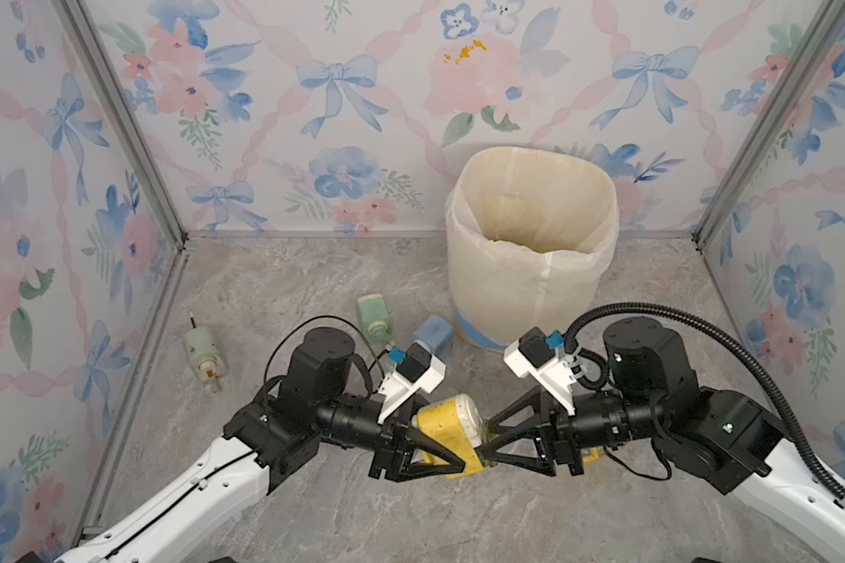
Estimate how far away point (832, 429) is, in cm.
89.7
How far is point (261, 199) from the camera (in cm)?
119.2
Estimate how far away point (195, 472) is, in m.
0.512
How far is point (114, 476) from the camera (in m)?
0.910
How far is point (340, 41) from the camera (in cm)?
93.3
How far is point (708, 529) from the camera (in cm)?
84.4
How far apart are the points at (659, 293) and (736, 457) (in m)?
0.711
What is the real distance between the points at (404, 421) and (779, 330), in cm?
81.1
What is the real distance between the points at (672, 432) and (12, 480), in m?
0.830
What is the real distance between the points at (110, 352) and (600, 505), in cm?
89.0
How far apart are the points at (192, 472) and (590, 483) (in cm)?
63.5
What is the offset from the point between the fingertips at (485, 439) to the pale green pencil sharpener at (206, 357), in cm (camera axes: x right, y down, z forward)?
-43.5, -5.6, 31.2
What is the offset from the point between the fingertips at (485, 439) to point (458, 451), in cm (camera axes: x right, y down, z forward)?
-3.2, 0.9, -1.6
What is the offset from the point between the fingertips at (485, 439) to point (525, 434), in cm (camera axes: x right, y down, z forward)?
3.4, -2.0, -5.5
